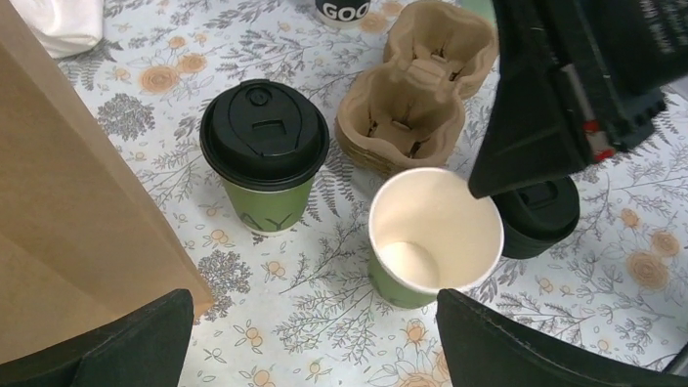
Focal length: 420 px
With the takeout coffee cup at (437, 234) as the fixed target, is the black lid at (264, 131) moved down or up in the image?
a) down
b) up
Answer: a
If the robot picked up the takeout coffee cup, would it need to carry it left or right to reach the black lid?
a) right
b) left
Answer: b
